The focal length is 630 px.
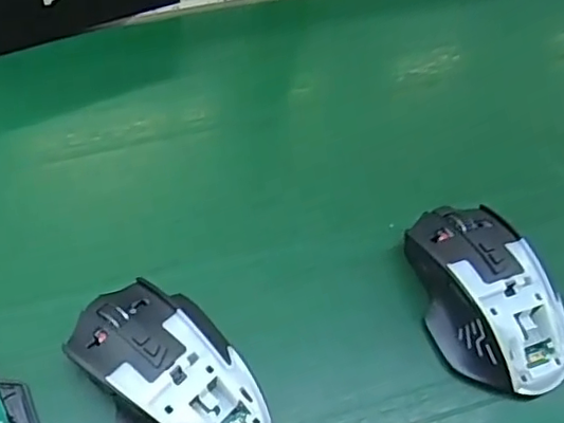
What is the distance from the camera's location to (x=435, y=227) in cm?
38.9

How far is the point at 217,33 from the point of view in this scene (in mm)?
557

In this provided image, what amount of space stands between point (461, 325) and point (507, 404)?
49mm

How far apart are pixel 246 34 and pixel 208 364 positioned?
0.349 metres

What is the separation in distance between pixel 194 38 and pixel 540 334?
36.2cm

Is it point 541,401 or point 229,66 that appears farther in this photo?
point 229,66

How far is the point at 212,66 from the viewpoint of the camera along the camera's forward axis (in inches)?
22.91

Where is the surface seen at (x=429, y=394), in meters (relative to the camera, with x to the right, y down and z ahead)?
(0.080, 0.101, 0.350)

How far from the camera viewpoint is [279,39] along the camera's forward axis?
590mm

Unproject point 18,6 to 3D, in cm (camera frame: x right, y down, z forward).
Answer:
(-18.6, -14.4, 43.9)

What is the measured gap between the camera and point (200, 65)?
573 mm

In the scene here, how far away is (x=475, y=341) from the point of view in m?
0.351

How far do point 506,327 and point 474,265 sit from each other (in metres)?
0.036

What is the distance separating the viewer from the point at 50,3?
1.477 feet

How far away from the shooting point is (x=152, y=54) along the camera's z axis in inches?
21.15

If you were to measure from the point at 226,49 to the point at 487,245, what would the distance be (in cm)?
31.3

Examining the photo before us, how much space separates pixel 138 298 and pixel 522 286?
0.210 m

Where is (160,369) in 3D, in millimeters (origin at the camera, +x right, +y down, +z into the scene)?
(-60, 78, 304)

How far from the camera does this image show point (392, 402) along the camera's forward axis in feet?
1.144
